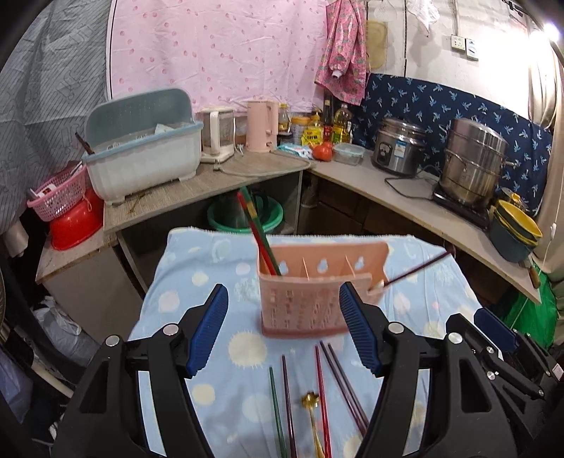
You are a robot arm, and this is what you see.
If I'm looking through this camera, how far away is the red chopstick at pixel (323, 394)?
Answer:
238 mm.
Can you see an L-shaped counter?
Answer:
Yes.
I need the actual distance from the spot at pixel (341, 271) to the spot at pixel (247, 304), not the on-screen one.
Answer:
173 mm.
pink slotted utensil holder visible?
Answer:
Yes.
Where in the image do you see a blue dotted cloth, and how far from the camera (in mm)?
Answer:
(197, 282), 395 mm
